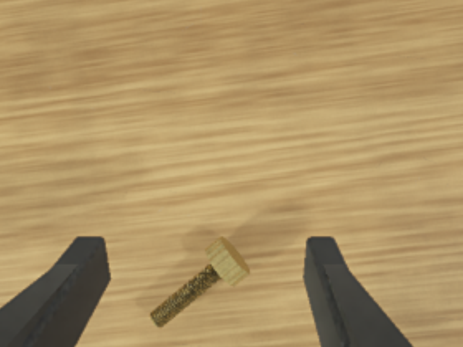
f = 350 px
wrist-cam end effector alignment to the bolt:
11 millimeters left, 66 millimeters down
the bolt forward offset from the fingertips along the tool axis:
74 millimeters
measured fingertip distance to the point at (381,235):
145 millimeters
